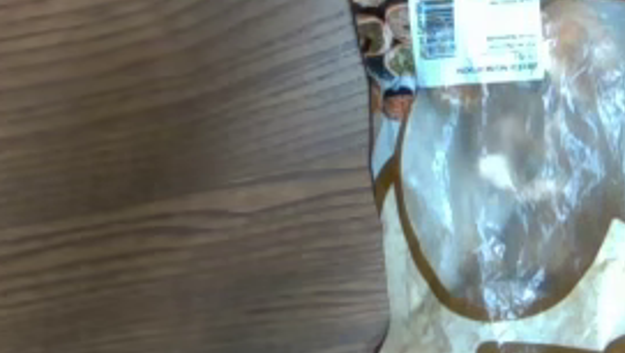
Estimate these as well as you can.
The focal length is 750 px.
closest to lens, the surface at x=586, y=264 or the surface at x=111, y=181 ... The surface at x=586, y=264
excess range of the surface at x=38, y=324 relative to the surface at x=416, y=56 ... 4.5 cm
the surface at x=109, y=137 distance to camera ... 32.3 cm
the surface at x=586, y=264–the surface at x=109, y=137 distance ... 20.1 cm
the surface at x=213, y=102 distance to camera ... 32.0 cm
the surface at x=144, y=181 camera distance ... 32.6 cm
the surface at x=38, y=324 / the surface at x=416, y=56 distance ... 20.2 cm
